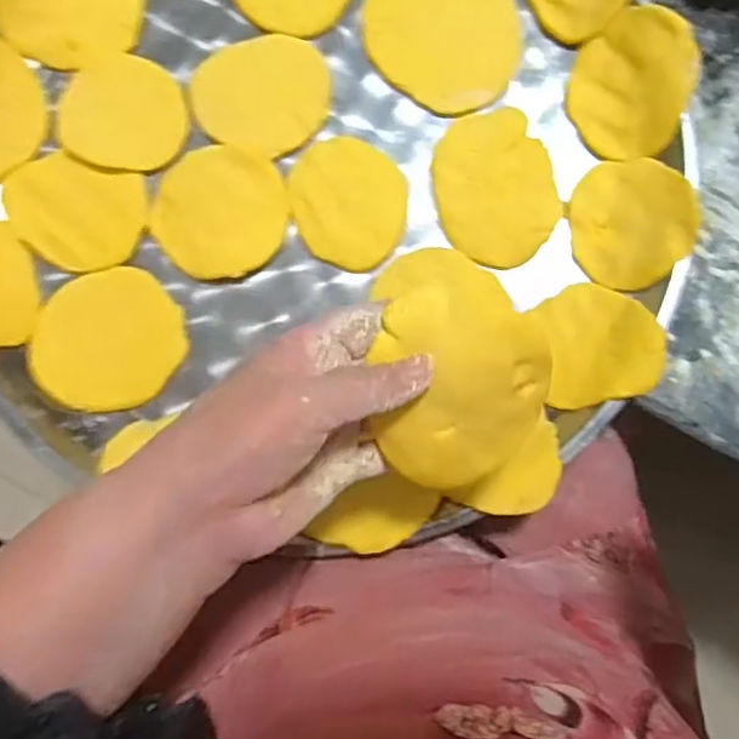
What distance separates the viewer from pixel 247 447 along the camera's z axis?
0.263 metres

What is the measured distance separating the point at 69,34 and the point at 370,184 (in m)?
0.196

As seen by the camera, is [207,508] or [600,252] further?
[600,252]

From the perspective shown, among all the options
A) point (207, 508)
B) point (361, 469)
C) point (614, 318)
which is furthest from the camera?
point (614, 318)

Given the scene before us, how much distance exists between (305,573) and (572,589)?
15.5 cm

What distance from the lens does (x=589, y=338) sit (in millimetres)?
404

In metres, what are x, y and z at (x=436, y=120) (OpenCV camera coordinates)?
(0.047, -0.159, 0.436)

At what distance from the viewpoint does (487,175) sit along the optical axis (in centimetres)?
42.4

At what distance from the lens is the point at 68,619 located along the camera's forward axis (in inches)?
9.95

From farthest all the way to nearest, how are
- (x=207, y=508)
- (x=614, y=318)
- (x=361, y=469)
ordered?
1. (x=614, y=318)
2. (x=361, y=469)
3. (x=207, y=508)

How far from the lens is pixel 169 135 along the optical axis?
453 millimetres

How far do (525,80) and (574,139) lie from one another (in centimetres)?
5.6

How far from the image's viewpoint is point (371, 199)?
43.6 cm

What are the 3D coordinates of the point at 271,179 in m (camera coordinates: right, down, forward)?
(-0.054, -0.116, 0.441)

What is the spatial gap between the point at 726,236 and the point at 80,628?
40.2cm

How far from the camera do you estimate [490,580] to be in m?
0.372

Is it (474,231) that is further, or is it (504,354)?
(474,231)

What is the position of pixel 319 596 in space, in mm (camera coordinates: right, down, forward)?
(-23, 126, 390)

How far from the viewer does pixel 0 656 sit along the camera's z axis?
0.248 metres

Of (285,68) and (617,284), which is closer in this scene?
(617,284)

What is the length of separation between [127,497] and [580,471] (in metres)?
0.281

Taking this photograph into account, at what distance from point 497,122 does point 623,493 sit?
0.852 ft

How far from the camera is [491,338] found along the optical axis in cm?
28.4
